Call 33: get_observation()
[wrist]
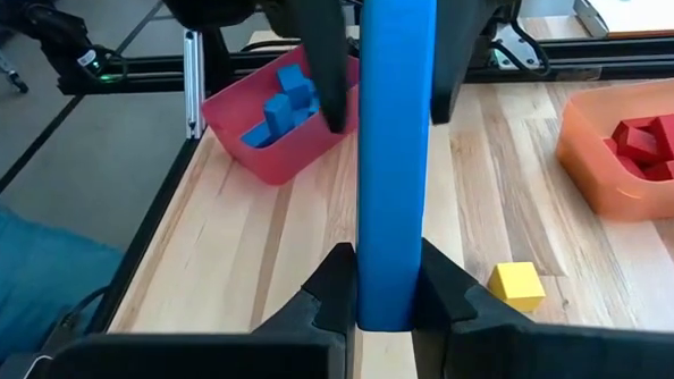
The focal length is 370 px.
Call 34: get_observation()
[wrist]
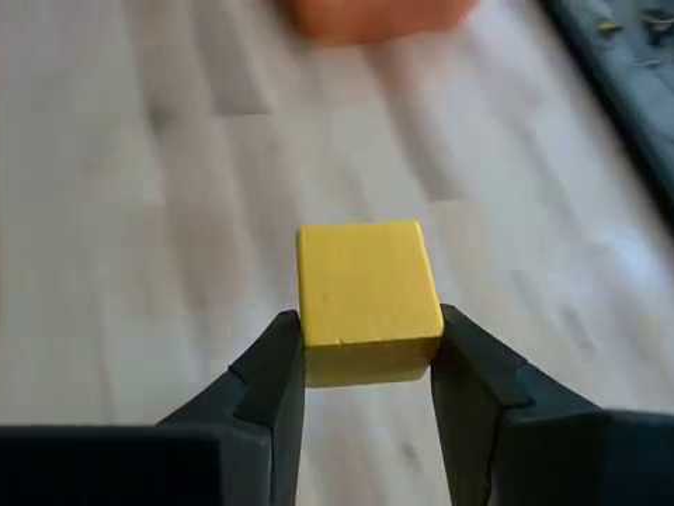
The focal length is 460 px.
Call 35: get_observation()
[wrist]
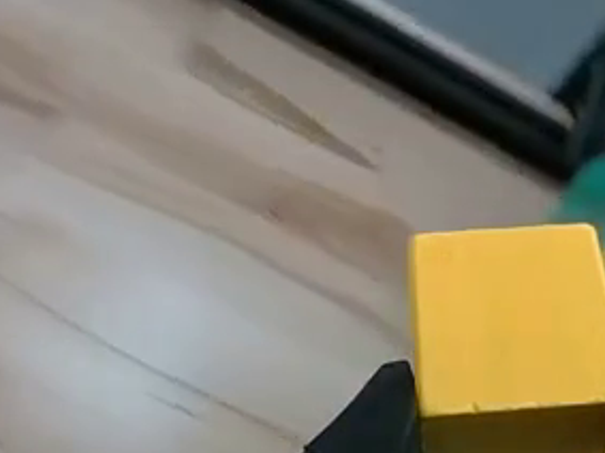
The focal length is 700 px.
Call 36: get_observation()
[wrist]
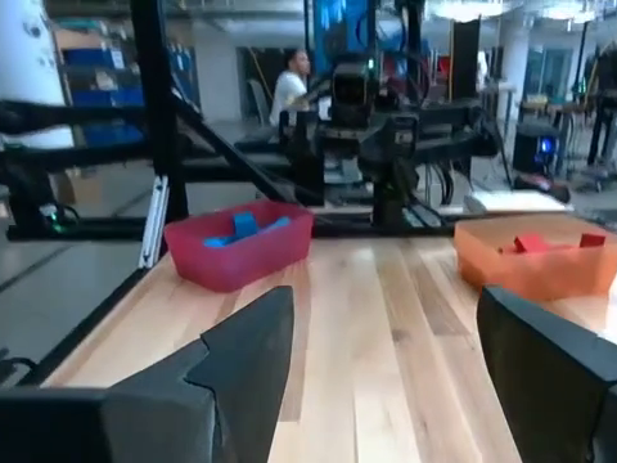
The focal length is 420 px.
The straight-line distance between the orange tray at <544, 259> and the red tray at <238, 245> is 14 inches.
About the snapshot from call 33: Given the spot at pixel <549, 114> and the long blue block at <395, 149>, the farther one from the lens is the spot at pixel <549, 114>.
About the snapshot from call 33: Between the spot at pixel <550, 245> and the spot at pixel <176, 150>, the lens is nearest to the spot at pixel <550, 245>.
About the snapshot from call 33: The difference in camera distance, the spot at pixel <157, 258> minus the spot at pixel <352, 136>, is -4 inches.
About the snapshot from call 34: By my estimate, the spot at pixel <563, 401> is 3 inches from the camera.
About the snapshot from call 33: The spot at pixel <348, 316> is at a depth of 3 inches.
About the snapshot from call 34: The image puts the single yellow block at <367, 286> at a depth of 4 inches.
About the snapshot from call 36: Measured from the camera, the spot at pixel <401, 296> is 20 inches away.
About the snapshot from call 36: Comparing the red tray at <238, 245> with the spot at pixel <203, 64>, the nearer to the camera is the red tray at <238, 245>.
